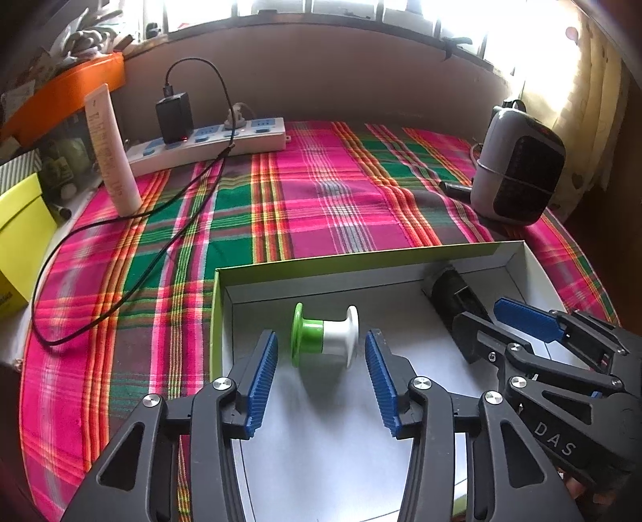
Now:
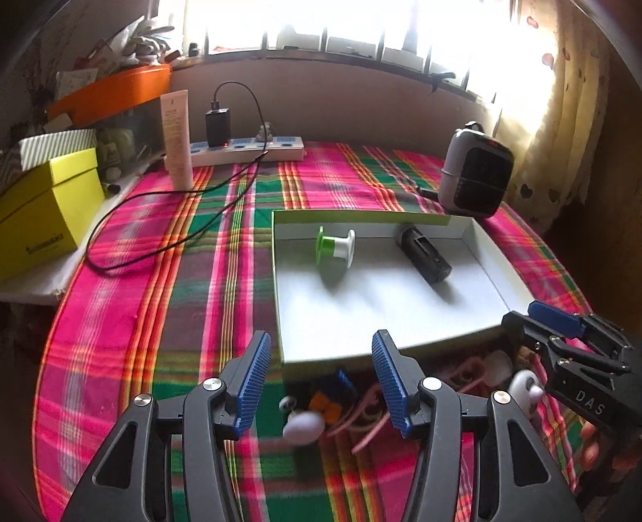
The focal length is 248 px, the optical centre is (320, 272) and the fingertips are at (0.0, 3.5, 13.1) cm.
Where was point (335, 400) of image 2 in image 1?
out of view
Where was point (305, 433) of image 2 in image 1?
out of view
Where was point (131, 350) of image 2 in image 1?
[86, 463]
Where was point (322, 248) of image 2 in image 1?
[303, 345]
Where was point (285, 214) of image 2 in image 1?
[239, 272]
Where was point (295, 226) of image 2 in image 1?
[258, 286]
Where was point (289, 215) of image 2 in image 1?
[245, 272]
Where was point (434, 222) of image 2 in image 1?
[476, 253]
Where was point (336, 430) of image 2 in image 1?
out of view
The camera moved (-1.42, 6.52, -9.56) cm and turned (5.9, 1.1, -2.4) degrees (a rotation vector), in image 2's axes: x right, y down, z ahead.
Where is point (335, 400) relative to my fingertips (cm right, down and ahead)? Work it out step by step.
Same point in image 1: out of view, so can't triangulate
Depth by eye ≈ 13.2 cm
Right of the camera ≈ 0.8 cm
Down from the camera ≈ 7.5 cm
From the fingertips = (right, down, depth) - fingertips = (0.8, 7.5, 13.2) - (0.0, 3.5, 13.1) = (0.8, 4.0, 0.1) cm
Between the fingers? no
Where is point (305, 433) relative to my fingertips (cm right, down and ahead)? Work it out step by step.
Same point in image 1: out of view, so can't triangulate
Depth by eye ≈ 11.5 cm
Right of the camera ≈ -0.8 cm
Down from the camera ≈ 8.8 cm
From the fingertips = (right, down, depth) - fingertips = (-0.8, 8.8, 11.5) - (0.0, 3.5, 13.1) = (-0.8, 5.3, -1.6) cm
Between the fingers? no
